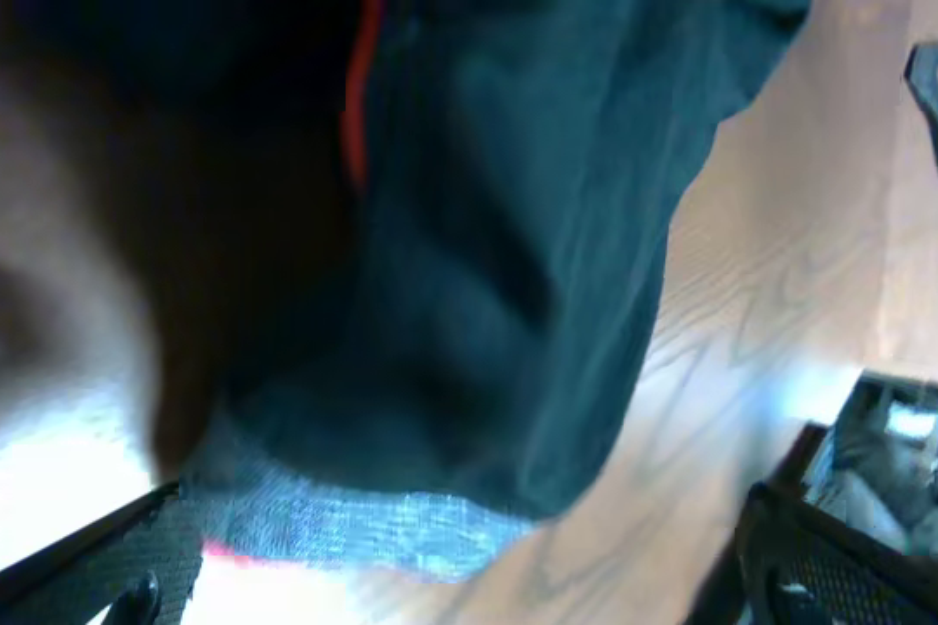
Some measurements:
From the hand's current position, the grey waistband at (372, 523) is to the left.
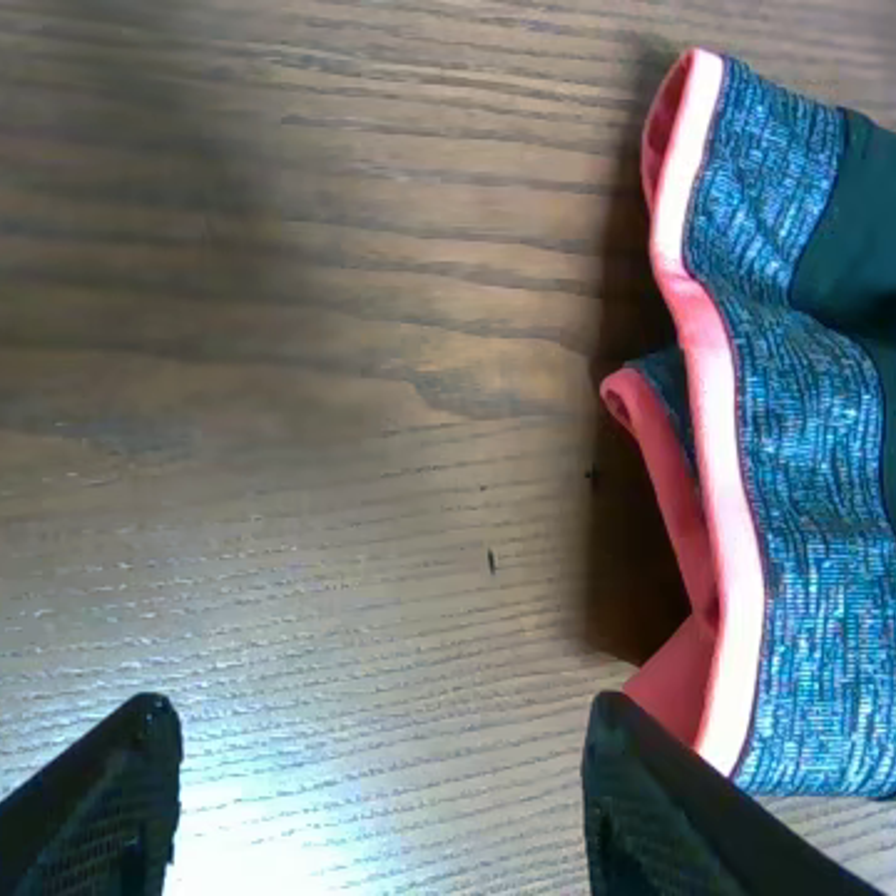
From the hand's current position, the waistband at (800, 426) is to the right.
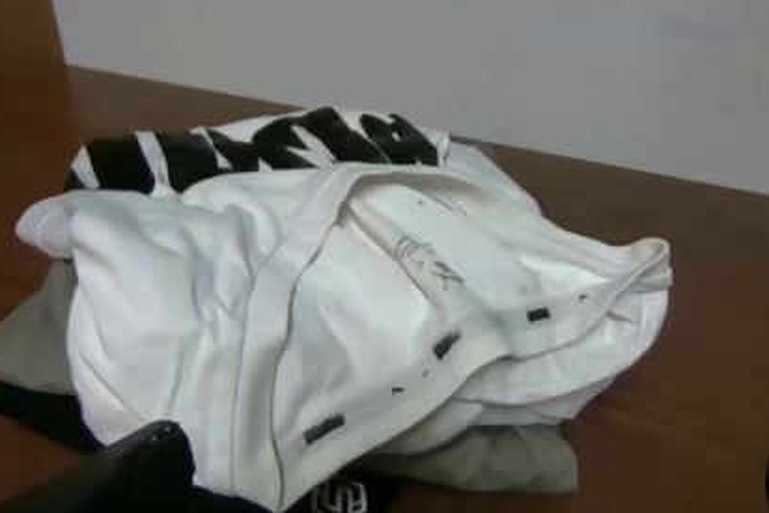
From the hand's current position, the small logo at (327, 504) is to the left.
